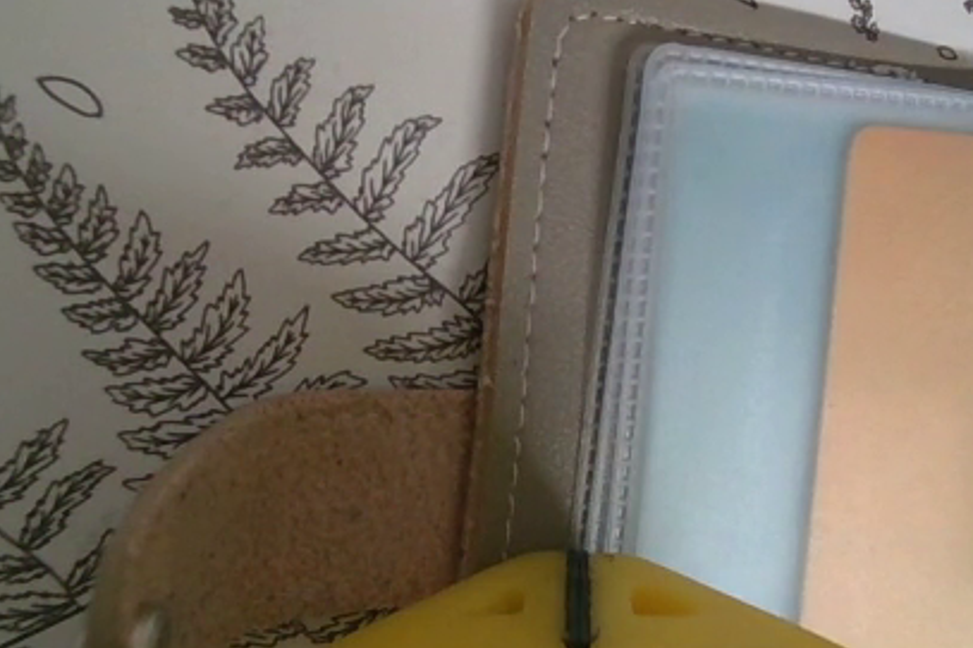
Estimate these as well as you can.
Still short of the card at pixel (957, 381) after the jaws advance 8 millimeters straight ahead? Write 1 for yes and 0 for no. 1
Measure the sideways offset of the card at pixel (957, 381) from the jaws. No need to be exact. My estimate is 4 centimeters to the right.
